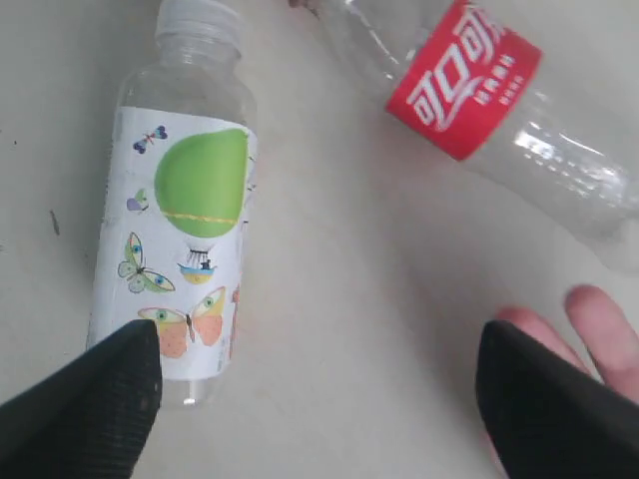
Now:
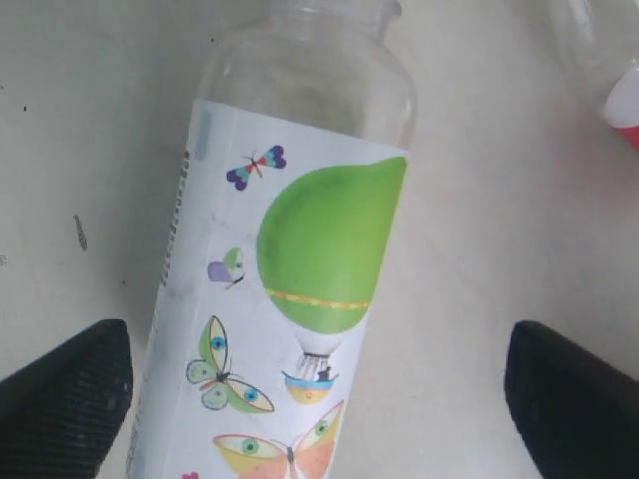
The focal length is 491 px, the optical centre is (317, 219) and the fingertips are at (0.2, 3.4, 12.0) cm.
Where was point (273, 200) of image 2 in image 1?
[161, 158]
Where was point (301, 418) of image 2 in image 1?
[193, 294]
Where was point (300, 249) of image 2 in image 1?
[181, 185]
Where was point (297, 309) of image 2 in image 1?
[183, 222]
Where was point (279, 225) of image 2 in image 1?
[166, 172]
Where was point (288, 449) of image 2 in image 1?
[186, 316]
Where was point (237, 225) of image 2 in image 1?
[141, 174]
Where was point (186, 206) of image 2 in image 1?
[112, 170]
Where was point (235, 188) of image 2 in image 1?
[138, 153]
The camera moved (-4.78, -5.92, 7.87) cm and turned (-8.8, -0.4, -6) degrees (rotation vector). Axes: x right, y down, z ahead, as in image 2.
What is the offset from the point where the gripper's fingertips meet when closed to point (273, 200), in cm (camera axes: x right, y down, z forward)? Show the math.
In image 1: (161, 158)
Lens distortion: small
Without the rotation = (161, 158) rotated by (8.8, 0.4, 6) degrees = (171, 63)
Parallax in y = 63 - 200 = -137 px
Pixels from centre = 63 - 219 = -156 px
Depth = (focal length * move down - pixels from centre * move ahead) / parallax = (491 * (-5.92) - (-156) * 7.87) / (-137) = (-2906.72 - (-1227.72)) / (-137) = -1679 / (-137) = 12.3 cm
Right of the camera = (x - centre x) * depth / focal length = (273 - 317) * 12.3 / 491 = -1.1 cm
Down from the camera = (y - centre y) * depth / focal length = (200 - 219) * 12.3 / 491 = -0.5 cm
From the fingertips = (right, down, depth) - fingertips = (-1.1, -0.5, 12.3) - (0.2, 3.4, 12.0) = (-1.3, -3.9, 0.3) cm
Between the fingers? no
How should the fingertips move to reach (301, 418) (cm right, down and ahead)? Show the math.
In image 1: (193, 294)
Lens distortion: small
Without the rotation = (193, 294) rotated by (8.8, 0.4, 6) degrees = (195, 205)
Parallax in y = 205 - 418 = -213 px
Pixels from centre = 205 - 219 = -14 px
Depth = (focal length * move down - pixels from centre * move ahead) / parallax = (491 * (-5.92) - (-14) * 7.87) / (-213) = (-2906.72 - (-110.18)) / (-213) = -2796.54 / (-213) = 13.1 cm
Right of the camera = (x - centre x) * depth / focal length = (301 - 317) * 13.1 / 491 = -0.4 cm
Down from the camera = (y - centre y) * depth / focal length = (418 - 219) * 13.1 / 491 = 5.3 cm
From the fingertips = (right, down, depth) - fingertips = (-0.4, 5.3, 13.1) - (0.2, 3.4, 12.0) = (-0.6, 1.9, 1.1) cm
Between the fingers? no
